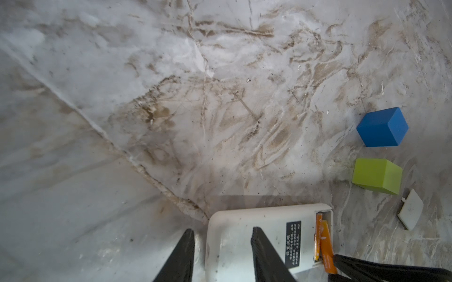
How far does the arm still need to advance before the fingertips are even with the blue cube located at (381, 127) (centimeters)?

10.2 cm

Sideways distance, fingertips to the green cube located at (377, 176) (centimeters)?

16.8 cm right

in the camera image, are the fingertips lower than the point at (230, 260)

no

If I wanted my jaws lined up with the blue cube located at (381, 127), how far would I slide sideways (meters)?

0.177 m right

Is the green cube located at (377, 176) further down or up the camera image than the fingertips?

up

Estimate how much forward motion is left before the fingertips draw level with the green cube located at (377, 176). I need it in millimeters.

77 mm

